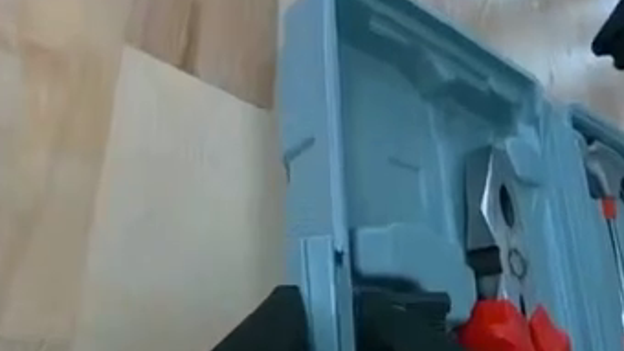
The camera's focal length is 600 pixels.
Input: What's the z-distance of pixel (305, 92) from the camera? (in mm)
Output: Pixel (305, 92) sits about 133 mm away.
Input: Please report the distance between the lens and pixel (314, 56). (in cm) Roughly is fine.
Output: It's roughly 13 cm from the lens.
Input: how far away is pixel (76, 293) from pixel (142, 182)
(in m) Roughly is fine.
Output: That's roughly 0.03 m.
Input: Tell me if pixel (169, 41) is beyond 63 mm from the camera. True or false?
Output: True.
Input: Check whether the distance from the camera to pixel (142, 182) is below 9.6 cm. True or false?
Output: False.
